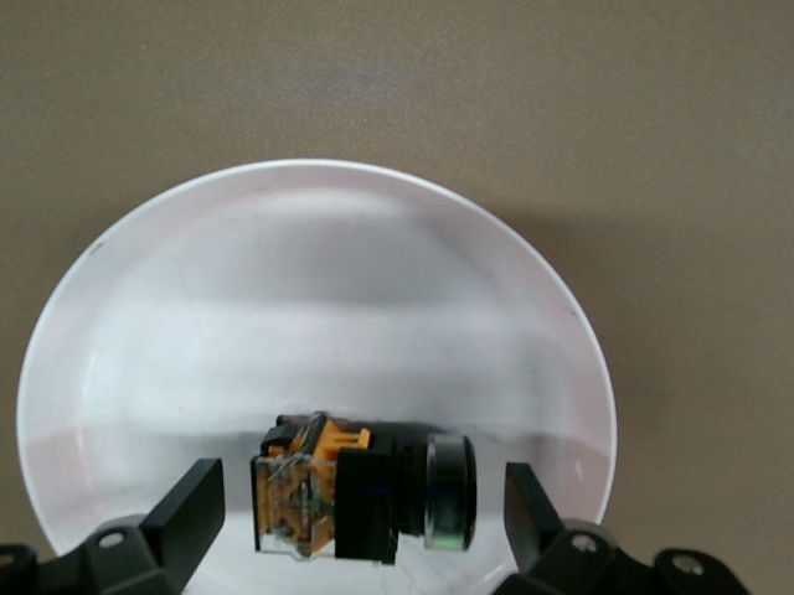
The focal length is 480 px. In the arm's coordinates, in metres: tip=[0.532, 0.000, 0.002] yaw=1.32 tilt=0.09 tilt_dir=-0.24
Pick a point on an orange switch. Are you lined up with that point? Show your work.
Orange switch: pixel (329, 490)
Going straight down, the gripper lands at: (368, 474)
Offset right in the image ≈ -0.010 m
Offset up in the image ≈ 0.008 m (as if seen from straight overhead; perspective puts the point's pixel below the landing spot)
Image right, in the arm's axes = (cos(yaw), sin(yaw)) = (cos(1.32), sin(1.32)) = (0.248, 0.969)
Image up, in the arm's axes = (-sin(yaw), cos(yaw)) = (-0.969, 0.248)
Move = offset right × image right + offset up × image up = -0.010 × (0.248, 0.969) + 0.008 × (-0.969, 0.248) = (-0.010, -0.008) m
New position = tip + move = (0.532, 0.000) + (-0.010, -0.008) = (0.522, -0.008) m
Length of the move = √((-0.010)² + (-0.008)²) = 0.013 m
Lined up (within 0.02 m)? 0.013 < 0.02, so yes
